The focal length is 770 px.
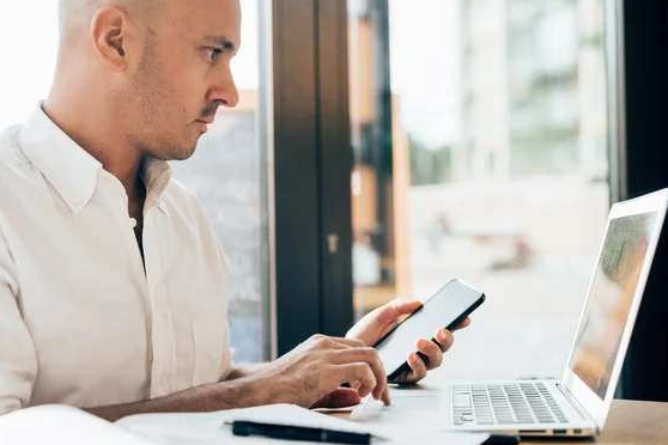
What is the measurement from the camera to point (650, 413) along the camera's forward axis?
101cm

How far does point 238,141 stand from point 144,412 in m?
1.04

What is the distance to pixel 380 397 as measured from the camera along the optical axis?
1047 mm

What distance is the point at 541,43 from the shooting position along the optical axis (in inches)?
87.7

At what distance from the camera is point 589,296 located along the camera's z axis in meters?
1.17

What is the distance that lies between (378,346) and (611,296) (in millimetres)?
429

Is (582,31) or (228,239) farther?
(582,31)

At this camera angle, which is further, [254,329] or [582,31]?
[582,31]

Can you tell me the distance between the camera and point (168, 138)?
1332mm

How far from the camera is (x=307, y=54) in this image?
1.89 metres

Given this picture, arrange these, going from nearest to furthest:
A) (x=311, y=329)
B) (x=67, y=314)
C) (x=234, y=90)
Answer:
(x=67, y=314) → (x=234, y=90) → (x=311, y=329)

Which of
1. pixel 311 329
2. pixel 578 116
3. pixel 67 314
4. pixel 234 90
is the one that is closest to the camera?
pixel 67 314

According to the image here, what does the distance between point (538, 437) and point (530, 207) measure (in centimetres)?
140

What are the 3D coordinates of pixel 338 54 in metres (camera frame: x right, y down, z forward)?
(0.01, -0.42, 1.93)

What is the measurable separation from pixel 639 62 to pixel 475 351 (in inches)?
38.2

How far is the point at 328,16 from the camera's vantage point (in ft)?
6.28

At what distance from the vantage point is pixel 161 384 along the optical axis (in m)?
1.22

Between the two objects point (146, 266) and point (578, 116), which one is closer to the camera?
point (146, 266)

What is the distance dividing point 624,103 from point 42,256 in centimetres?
175

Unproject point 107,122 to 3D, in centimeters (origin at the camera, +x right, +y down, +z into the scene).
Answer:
(-38, -17, 129)

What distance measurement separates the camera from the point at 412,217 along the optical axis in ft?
6.76

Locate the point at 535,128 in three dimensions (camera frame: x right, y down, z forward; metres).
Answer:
(0.58, -0.27, 2.22)

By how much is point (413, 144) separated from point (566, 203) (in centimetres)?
52
